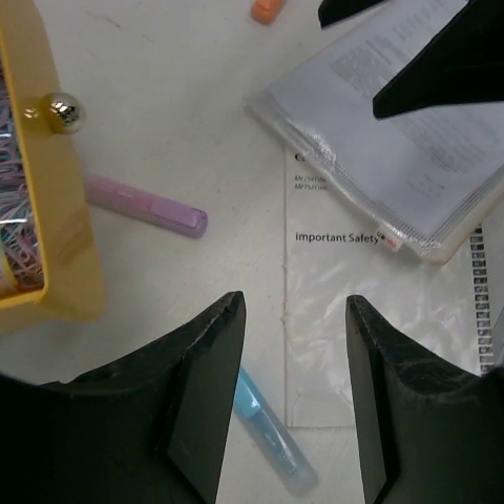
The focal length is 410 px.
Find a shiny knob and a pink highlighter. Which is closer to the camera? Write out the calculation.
Shiny knob: at (63, 110), depth: about 21.8 cm
Pink highlighter: at (164, 212), depth: about 34.4 cm
Comparison: 21.8 < 34.4
Closer: shiny knob
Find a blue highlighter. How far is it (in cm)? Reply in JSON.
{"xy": [255, 414], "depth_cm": 32.1}
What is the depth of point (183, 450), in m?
0.083
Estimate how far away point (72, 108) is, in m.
0.222
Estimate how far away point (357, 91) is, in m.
0.408
